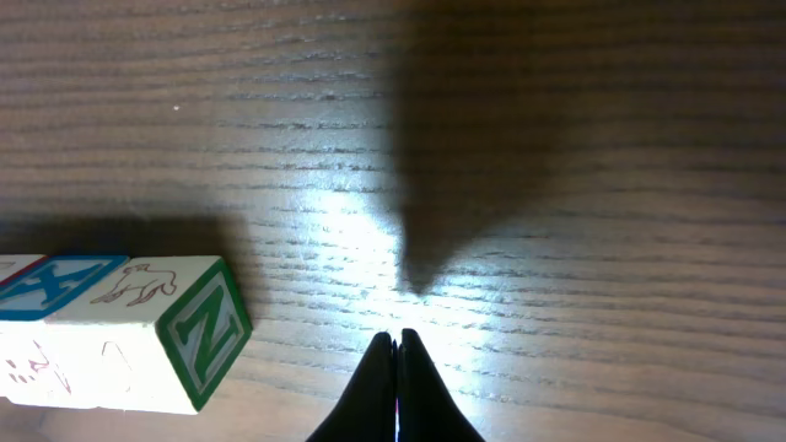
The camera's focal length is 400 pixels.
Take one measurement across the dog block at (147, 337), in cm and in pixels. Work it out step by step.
Physical span ≈ 4.0 cm
Edge pixels: (147, 258), (147, 410)
Apparent span = 410 - 258 = 152 px
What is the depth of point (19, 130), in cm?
10.4
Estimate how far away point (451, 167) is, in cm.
8.8
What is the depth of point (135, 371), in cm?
9.3
